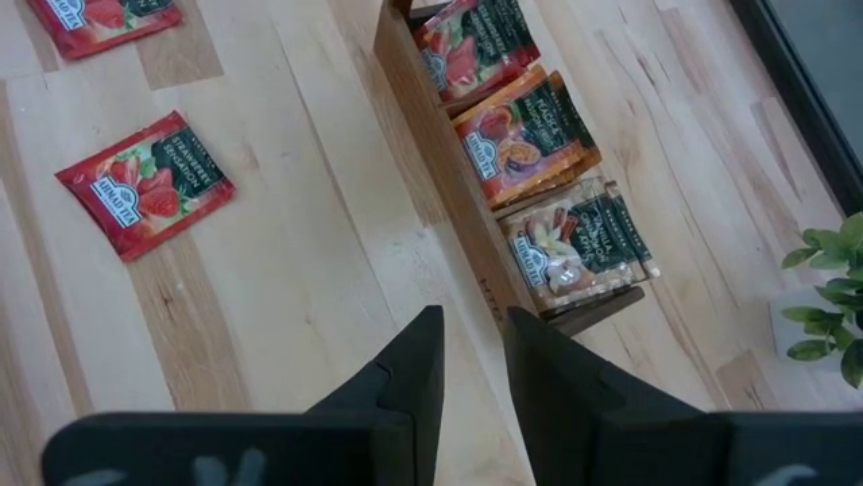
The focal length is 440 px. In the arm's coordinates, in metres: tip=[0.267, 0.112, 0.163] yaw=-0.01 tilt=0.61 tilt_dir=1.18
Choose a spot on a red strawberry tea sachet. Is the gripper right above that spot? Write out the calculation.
Red strawberry tea sachet: at (149, 186)
Where the gripper would land: (379, 329)
Offset right in the image: about -0.141 m
Offset up in the image: about 0.083 m
Image right, in the arm's axes = (cos(yaw), sin(yaw)) = (cos(-0.01), sin(-0.01)) = (1.000, -0.010)
Image up, in the arm's axes = (-sin(yaw), cos(yaw)) = (0.010, 1.000)
Move = offset right * image right + offset up * image up = -0.141 * (1.000, -0.010) + 0.083 * (0.010, 1.000) = (-0.140, 0.084) m
New position = tip + move = (0.267, 0.112) + (-0.140, 0.084) = (0.127, 0.196) m
Distance to move = sqrt((-0.140)^2 + 0.084^2) = 0.163 m
Lined up (within 0.02 m)? 0.163 >= 0.02, so no
